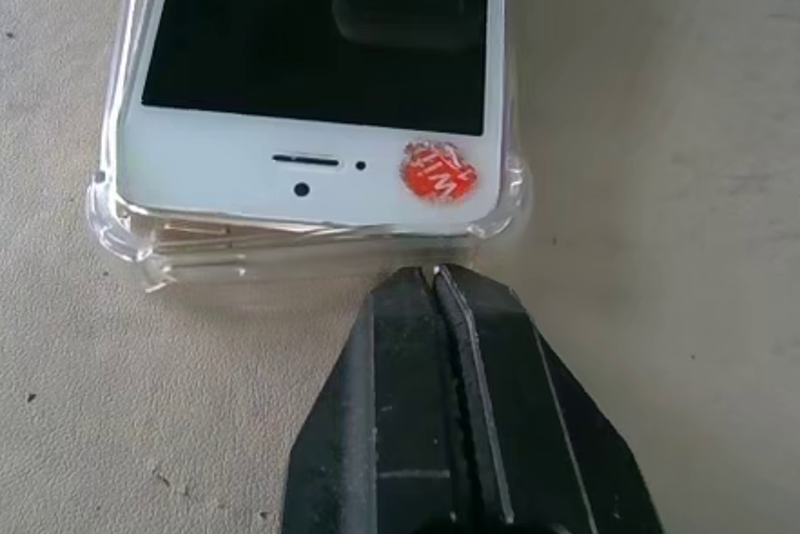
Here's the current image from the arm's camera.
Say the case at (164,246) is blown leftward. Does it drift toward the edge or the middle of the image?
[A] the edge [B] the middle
A

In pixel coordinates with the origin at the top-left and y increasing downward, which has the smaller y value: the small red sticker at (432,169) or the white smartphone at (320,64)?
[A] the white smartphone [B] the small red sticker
A

